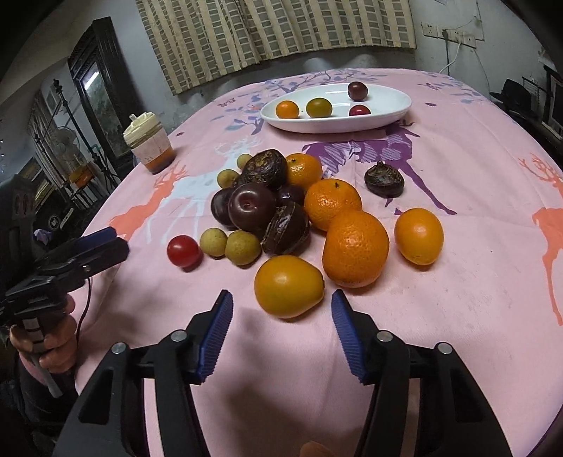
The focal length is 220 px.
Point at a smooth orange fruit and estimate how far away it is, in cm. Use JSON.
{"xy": [289, 287], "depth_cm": 11.5}
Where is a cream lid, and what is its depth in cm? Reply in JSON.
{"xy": [142, 126], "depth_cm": 30.1}
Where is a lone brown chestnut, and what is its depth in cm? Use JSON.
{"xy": [383, 180], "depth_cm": 16.7}
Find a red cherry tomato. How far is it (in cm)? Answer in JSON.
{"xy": [183, 250], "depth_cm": 16.8}
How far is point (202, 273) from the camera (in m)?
0.174
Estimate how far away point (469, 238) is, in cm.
12.1
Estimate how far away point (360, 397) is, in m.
0.086
